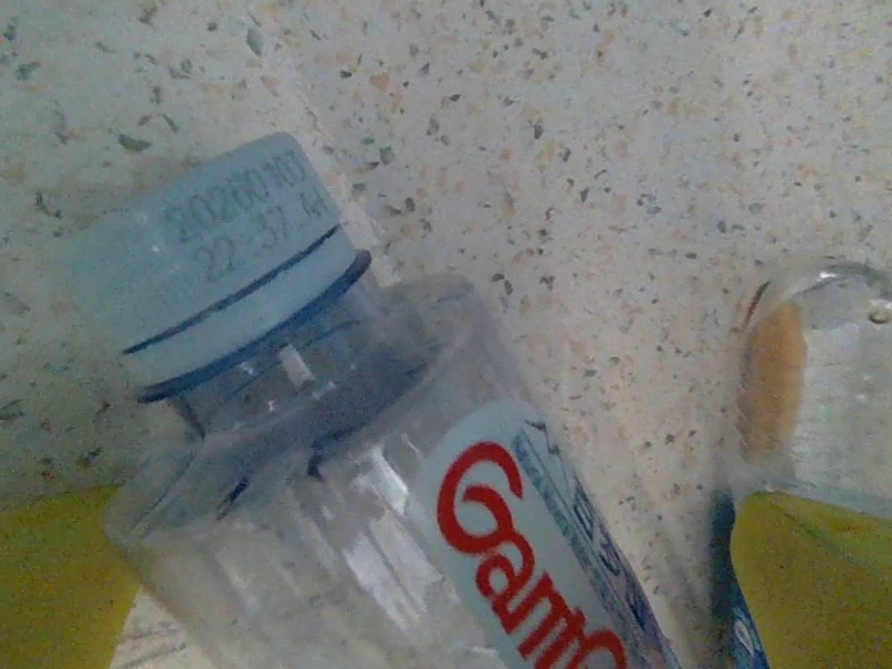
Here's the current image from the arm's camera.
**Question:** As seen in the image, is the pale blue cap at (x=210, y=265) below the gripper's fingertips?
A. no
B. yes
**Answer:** A. no

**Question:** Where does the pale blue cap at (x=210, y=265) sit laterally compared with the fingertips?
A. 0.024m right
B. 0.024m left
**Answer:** B. 0.024m left

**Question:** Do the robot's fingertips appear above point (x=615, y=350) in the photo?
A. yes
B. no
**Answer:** B. no

